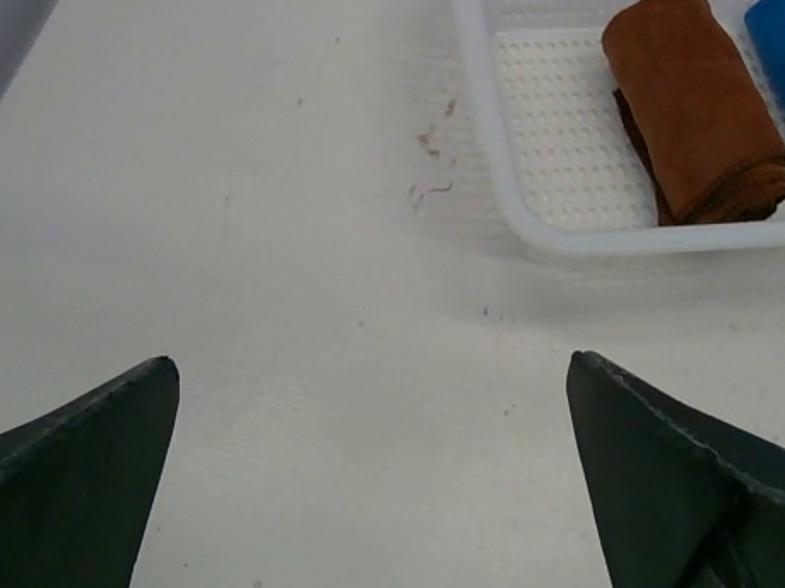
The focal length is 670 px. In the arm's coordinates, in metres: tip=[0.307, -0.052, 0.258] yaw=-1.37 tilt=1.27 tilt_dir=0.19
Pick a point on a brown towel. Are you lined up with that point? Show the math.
Brown towel: at (698, 123)
Spot straight below the gripper: (374, 481)
Offset right in the picture: about 0.192 m
Offset up in the picture: about 0.203 m
Picture right, in the arm's axes = (cos(yaw), sin(yaw)) = (cos(-1.37), sin(-1.37)) = (0.199, -0.980)
Picture up, in the arm's axes = (-sin(yaw), cos(yaw)) = (0.980, 0.199)
Move = offset right * picture right + offset up * picture up = 0.192 * (0.199, -0.980) + 0.203 * (0.980, 0.199) = (0.237, -0.148) m
Target = tip + move = (0.307, -0.052) + (0.237, -0.148) = (0.544, -0.200) m
Length of the move = sqrt(0.237^2 + (-0.148)^2) = 0.279 m
Lined up (within 0.02 m)? 0.279 >= 0.02, so no
